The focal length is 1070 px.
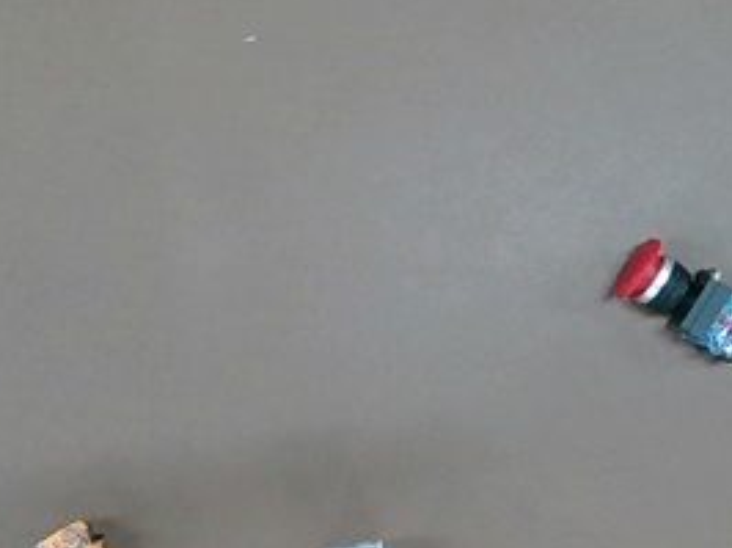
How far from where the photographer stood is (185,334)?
0.613 m

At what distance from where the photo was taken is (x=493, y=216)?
1.997ft

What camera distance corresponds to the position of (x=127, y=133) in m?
0.620

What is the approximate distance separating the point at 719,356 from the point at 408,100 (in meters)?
0.227

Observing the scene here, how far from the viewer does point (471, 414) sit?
60.4cm

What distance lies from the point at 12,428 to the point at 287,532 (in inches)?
6.69

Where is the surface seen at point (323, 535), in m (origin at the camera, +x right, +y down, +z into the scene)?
(-0.025, 0.152, 0.605)

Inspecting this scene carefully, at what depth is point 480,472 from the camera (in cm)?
60.2

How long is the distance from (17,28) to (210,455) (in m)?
0.262

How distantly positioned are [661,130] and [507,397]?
0.565 ft

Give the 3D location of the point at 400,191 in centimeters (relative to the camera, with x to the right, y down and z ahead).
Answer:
(2.0, -4.5, 61.2)

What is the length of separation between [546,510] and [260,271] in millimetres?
213

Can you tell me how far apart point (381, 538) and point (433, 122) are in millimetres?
238

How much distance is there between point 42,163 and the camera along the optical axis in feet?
2.038

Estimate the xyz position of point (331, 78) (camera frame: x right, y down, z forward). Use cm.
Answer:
(-1.9, -10.7, 61.6)

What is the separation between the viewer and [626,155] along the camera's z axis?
0.606 metres

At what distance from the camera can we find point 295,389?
0.609 meters

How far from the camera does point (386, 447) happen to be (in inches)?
23.84
